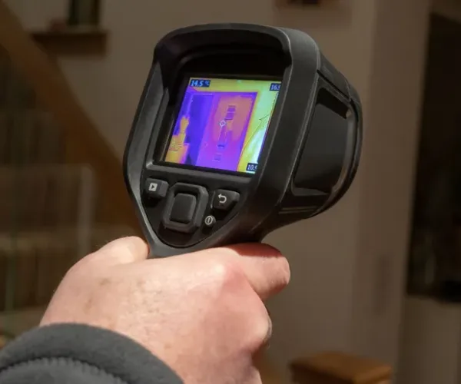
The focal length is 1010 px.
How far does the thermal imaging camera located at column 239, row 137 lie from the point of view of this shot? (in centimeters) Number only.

52.2

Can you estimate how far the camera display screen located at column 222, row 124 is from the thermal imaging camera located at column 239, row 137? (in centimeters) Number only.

1.6

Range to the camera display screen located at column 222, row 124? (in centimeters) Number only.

53.3

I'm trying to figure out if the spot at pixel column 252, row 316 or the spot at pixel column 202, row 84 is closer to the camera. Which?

spot at pixel column 252, row 316

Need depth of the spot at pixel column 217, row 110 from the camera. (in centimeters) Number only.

53.8

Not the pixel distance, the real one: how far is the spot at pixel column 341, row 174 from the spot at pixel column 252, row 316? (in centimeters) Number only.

10.1

